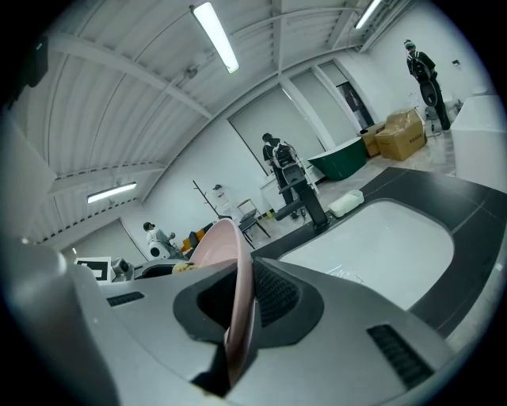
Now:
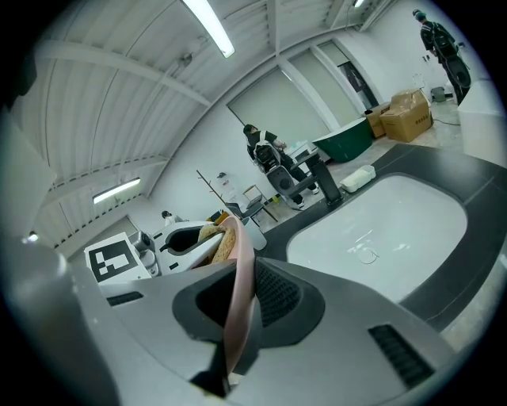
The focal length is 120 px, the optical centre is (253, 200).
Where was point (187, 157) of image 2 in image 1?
[185, 166]
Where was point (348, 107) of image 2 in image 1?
[345, 126]
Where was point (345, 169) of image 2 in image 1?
[339, 187]
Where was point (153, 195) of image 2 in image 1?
[147, 201]
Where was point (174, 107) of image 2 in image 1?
[177, 117]
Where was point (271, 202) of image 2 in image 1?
[265, 217]
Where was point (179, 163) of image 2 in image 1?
[176, 172]
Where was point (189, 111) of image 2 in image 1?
[191, 122]
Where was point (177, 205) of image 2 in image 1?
[170, 214]
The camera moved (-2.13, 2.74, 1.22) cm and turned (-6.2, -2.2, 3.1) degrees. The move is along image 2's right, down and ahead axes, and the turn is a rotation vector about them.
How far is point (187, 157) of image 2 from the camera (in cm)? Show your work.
Same point in image 1: (185, 166)
Lens distortion: too large to triangulate
Estimated depth ~ 288.7 cm
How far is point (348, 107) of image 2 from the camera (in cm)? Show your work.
Same point in image 1: (345, 126)
Lens distortion: too large to triangulate
Estimated depth ~ 194.6 cm
